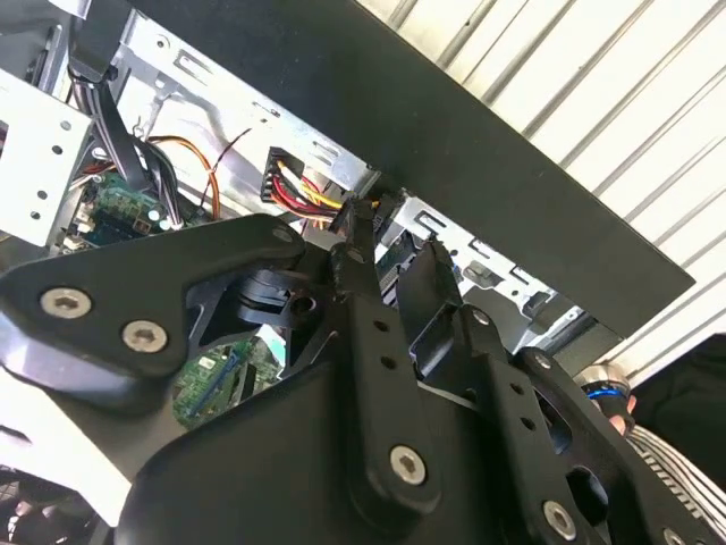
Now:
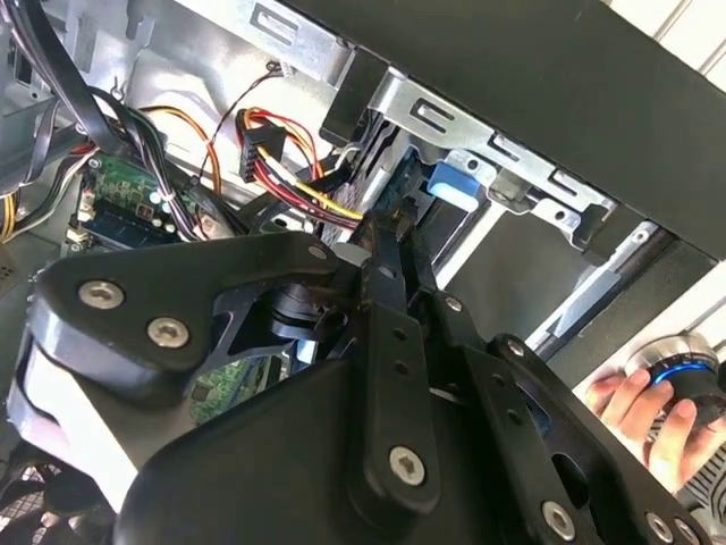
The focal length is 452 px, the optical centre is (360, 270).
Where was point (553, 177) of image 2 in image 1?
[513, 271]
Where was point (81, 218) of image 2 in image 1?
[81, 229]
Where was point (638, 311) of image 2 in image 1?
[565, 369]
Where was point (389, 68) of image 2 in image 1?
[403, 189]
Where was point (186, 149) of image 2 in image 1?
[188, 172]
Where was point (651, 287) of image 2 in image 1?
[576, 353]
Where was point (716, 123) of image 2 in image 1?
[628, 249]
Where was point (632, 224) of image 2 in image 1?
[566, 306]
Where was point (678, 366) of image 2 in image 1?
[598, 391]
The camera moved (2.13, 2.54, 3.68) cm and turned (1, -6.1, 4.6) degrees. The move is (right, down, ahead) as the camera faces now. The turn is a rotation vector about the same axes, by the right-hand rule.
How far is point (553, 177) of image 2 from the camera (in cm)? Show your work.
Same point in image 1: (513, 271)
Lens distortion: small
With the camera's turn undone = (513, 271) rotated by (-1, 6.1, -4.6) degrees = (569, 264)
Parallax in y = 264 − 177 = 87 px
Pixels from centre = 264 − 270 = -6 px
Depth = (focal length × move down − pixels from centre × move ahead) ÷ parallax = (452 × 2.54 − (-6) × 3.68) ÷ 87 = (1148.08 − (-22.08)) ÷ 87 = 1170.16 ÷ 87 = 13.5 cm
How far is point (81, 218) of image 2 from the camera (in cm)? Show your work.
Same point in image 1: (81, 229)
Lens distortion: small
With the camera's turn undone = (81, 229) rotated by (-1, 6.1, -4.6) degrees = (142, 258)
Parallax in x = 142 − 81 = 61 px
Pixels from centre = 142 − 360 = -218 px
Depth = (focal length × move right − pixels from centre × move ahead) ÷ parallax = (452 × 2.13 − (-218) × 3.68) ÷ 61 = (962.76 − (-802.24)) ÷ 61 = 1765 ÷ 61 = 28.9 cm
